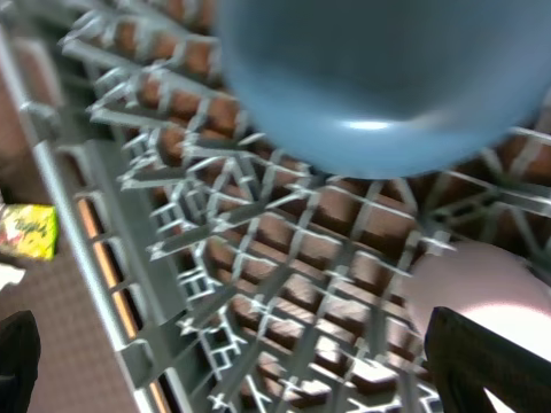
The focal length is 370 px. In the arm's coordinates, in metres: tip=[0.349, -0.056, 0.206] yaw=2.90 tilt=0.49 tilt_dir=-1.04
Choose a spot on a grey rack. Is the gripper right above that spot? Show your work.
Grey rack: pixel (246, 252)
Where the gripper would land: (333, 228)
Offset right in the image ~ -0.065 m
Offset up in the image ~ -0.021 m
Image right, in the arm's axes = (cos(yaw), sin(yaw)) = (cos(2.90), sin(2.90)) = (-0.971, 0.239)
Image up, in the arm's axes = (-sin(yaw), cos(yaw)) = (-0.239, -0.971)
Move = offset right * image right + offset up * image up = -0.065 * (-0.971, 0.239) + (-0.021) * (-0.239, -0.971) = (0.068, 0.005) m
Target = tip + move = (0.349, -0.056) + (0.068, 0.005) = (0.417, -0.051) m
Distance to move = sqrt(0.068**2 + 0.005**2) = 0.068 m
Lined up (within 0.02 m)? 0.068 >= 0.02, so no
